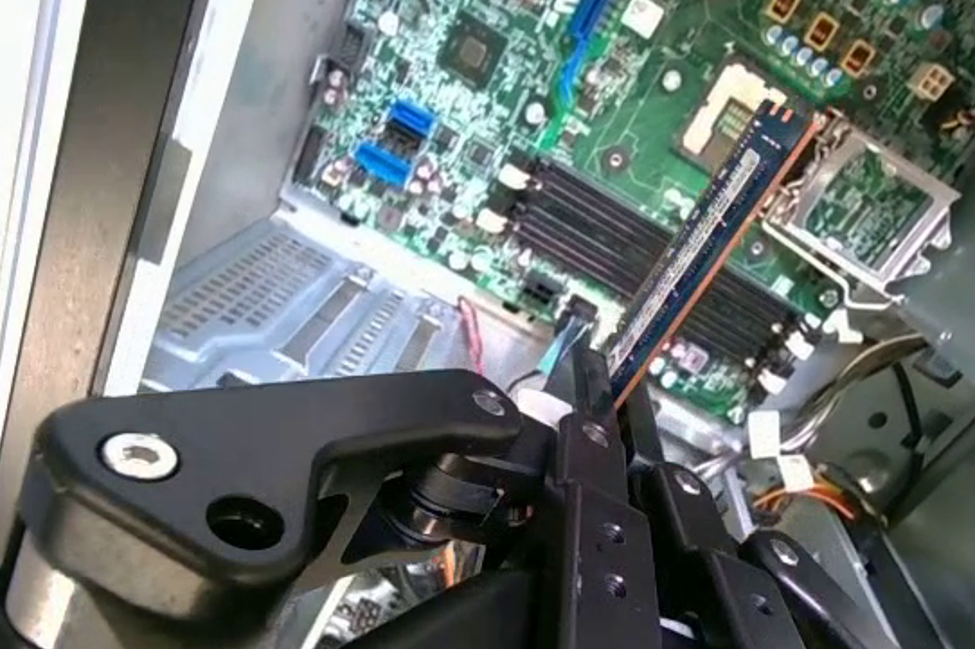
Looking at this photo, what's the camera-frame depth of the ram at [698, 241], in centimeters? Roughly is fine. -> 13cm.
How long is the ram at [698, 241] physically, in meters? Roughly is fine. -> 0.06m.
